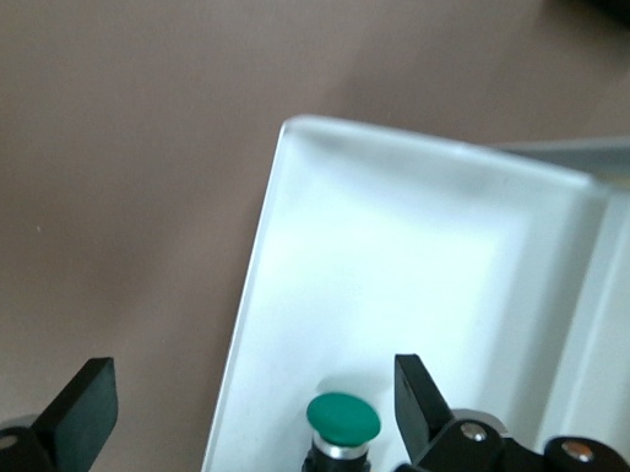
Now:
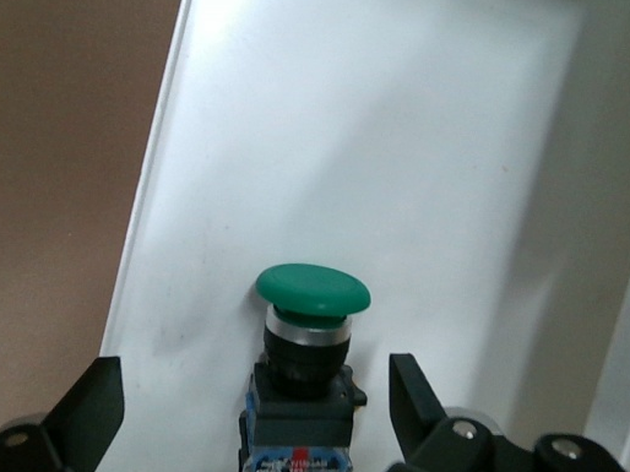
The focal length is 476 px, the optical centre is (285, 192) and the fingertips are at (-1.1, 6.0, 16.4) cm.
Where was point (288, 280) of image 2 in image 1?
[327, 411]
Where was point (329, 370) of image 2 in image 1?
out of view
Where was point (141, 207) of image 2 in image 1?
[232, 355]
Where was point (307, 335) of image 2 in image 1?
[338, 451]
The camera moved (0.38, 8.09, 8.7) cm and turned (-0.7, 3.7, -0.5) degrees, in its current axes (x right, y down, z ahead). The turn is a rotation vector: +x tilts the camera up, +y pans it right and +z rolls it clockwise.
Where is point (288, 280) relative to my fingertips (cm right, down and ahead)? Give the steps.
Match in image 1: (327, 411)
Lens distortion: small
Without the rotation = (327, 411) rotated by (0.7, -3.7, 0.5) degrees = (294, 403)
Parallax in y = 403 − 280 = 123 px
Pixels from centre = 403 − 192 = 211 px
Depth = (focal length × move down − pixels from centre × move ahead) ÷ parallax = (476 × 8.09 − 211 × 8.7) ÷ 123 = (3850.84 − 1835.7) ÷ 123 = 2015.14 ÷ 123 = 16.4 cm
Right of the camera = (x − centre x) × depth ÷ focal length = (288 − 285) × 16.4 ÷ 476 = 0.1 cm
Down from the camera = (y − centre y) × depth ÷ focal length = (280 − 192) × 16.4 ÷ 476 = 3.0 cm
From the fingertips = (right, down, depth) − fingertips = (0.1, 3.0, 16.4) − (-1.1, 6.0, 16.4) = (1.2, -3.0, 0.0) cm
Between the fingers? no
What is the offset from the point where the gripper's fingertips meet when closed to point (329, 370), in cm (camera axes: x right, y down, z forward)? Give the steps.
Match in image 1: out of view, so can't triangulate
Depth by eye ≈ 15.3 cm
Right of the camera = (x − centre x) × depth ÷ focal length = (329 − 285) × 15.3 ÷ 476 = 1.4 cm
Down from the camera = (y − centre y) × depth ÷ focal length = (370 − 192) × 15.3 ÷ 476 = 5.7 cm
From the fingertips = (right, down, depth) − fingertips = (1.4, 5.7, 15.3) − (-1.1, 6.0, 16.4) = (2.5, -0.3, -1.1) cm
Between the fingers? maybe
